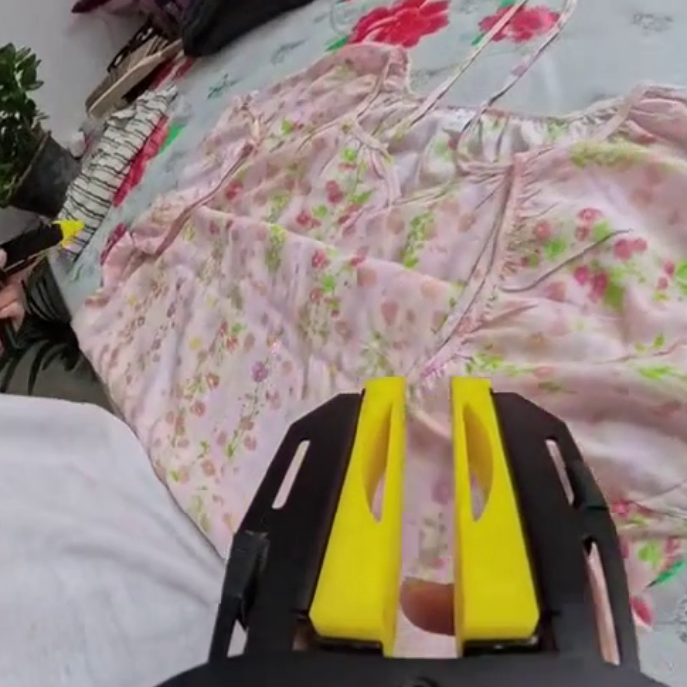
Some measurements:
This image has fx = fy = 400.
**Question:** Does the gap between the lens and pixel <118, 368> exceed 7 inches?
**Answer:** yes

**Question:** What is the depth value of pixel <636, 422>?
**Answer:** Pixel <636, 422> is at a depth of 6.1 inches.

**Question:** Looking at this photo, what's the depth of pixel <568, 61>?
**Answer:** Seen from the camera, pixel <568, 61> lies at a depth of 9.3 inches.

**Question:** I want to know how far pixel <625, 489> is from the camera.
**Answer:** From where the picture was taken, pixel <625, 489> is about 5.9 inches away.

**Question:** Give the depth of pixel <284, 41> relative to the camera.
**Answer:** Along the camera's viewing axis, pixel <284, 41> is 19.4 inches out.

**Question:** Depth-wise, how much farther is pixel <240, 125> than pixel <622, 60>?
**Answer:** Depth-wise, pixel <240, 125> exceeds pixel <622, 60> by 9.6 inches.

